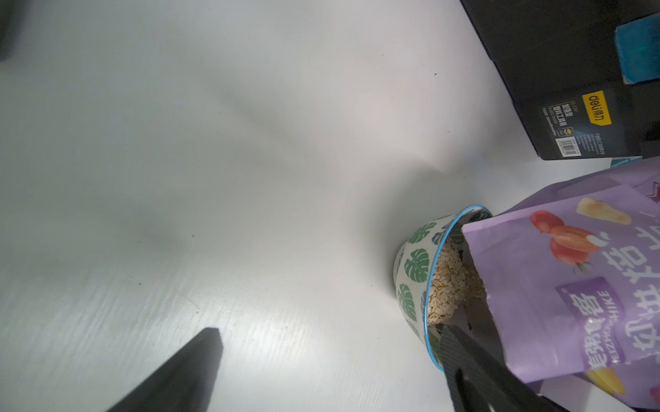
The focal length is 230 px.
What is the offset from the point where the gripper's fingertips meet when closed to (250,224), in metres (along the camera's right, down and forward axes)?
(-0.050, -0.039, 0.051)

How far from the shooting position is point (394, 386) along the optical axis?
224 millimetres

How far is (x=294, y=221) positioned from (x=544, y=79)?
331mm

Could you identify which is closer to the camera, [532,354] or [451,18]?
[532,354]

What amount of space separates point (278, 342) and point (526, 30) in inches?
14.07

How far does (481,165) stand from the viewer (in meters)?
0.28

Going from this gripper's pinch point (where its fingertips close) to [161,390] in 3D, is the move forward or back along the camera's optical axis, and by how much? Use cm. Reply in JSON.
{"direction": "back", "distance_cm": 3.2}

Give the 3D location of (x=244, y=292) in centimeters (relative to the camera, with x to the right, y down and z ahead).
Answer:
(-5.4, 5.2, 14.7)

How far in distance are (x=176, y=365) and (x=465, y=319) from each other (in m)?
0.23

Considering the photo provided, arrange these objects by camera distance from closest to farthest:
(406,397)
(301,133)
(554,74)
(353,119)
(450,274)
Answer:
(301,133) → (353,119) → (450,274) → (406,397) → (554,74)

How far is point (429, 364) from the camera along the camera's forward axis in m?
0.25

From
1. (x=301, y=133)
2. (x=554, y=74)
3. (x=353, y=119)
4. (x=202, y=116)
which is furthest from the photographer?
(x=554, y=74)

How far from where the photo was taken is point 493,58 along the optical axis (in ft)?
0.91

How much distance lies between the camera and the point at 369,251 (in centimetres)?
19.6

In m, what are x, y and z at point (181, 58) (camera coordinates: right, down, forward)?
(-0.079, -0.074, 0.123)

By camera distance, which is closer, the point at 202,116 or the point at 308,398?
the point at 202,116

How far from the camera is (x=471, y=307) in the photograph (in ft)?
0.69

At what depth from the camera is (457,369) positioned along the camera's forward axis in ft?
0.27

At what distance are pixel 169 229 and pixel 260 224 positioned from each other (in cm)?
4.9

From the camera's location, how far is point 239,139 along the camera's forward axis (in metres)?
0.14

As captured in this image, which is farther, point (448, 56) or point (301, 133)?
point (448, 56)

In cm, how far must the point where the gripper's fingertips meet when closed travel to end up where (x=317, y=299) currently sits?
8.0

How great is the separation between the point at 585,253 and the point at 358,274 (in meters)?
0.15

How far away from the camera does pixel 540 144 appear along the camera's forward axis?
34.5 centimetres

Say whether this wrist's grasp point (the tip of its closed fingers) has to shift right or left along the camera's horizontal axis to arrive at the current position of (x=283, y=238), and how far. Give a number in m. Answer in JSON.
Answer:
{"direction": "left", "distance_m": 0.032}

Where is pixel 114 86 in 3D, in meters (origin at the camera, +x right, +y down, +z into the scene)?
(-0.103, -0.053, 0.110)
